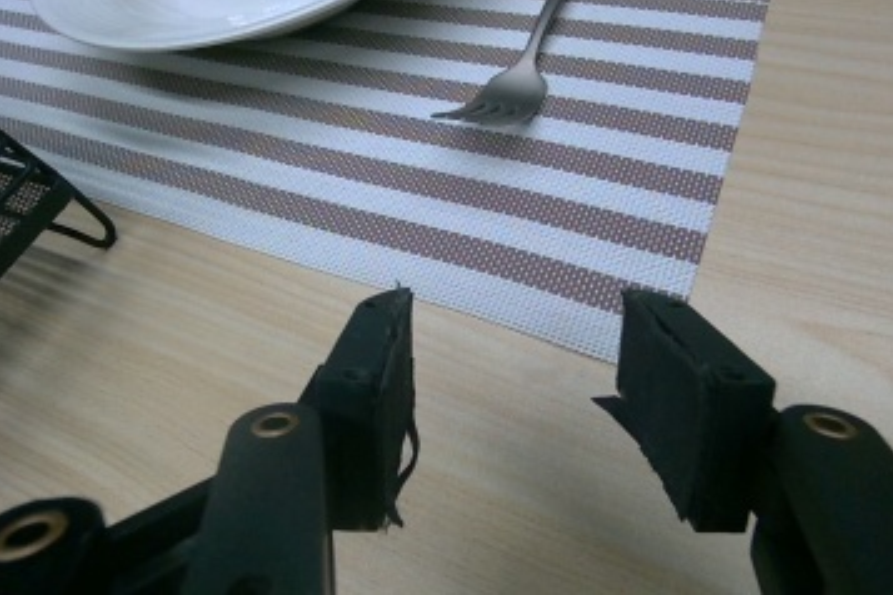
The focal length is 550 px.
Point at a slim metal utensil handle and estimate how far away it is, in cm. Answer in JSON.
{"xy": [534, 38], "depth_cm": 21.1}
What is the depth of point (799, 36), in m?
0.196
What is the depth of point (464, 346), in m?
0.154
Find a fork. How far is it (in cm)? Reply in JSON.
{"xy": [504, 103], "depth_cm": 19.4}
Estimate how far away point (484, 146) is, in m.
0.192
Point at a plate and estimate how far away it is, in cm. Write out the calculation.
Location: (136, 23)
Edges: (43, 22), (316, 22)
Span in the image = 316 − 43 = 273 px
True span ≈ 10.7 cm
Depth = focal length × true span / span in the image = 550 × 10.7 / 273 = 21.6 cm
